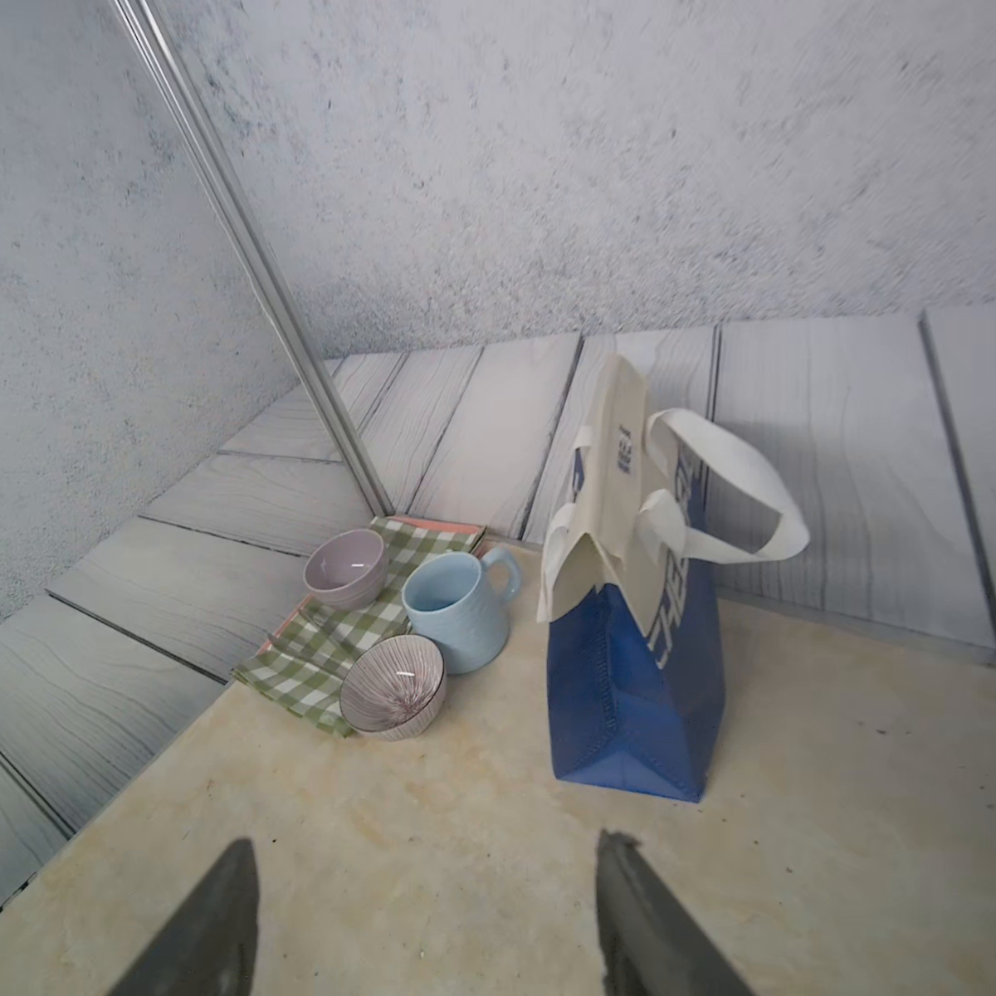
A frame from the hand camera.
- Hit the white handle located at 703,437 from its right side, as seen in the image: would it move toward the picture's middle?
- yes
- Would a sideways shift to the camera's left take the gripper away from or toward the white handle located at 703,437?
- away from
